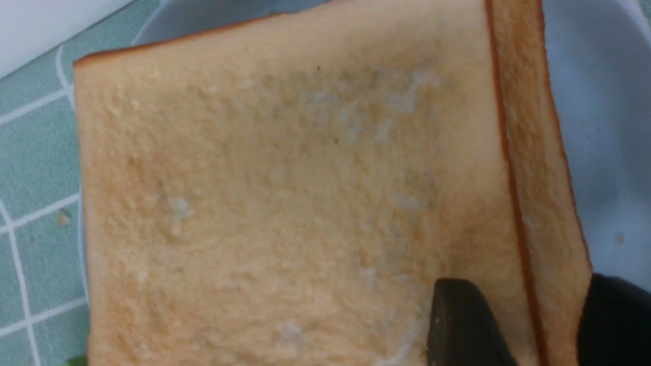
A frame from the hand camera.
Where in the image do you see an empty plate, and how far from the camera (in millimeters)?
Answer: I don't see the empty plate anywhere in the frame.
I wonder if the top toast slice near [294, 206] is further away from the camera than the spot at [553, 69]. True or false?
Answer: false
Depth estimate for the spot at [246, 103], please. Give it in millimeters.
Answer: About 138 mm.
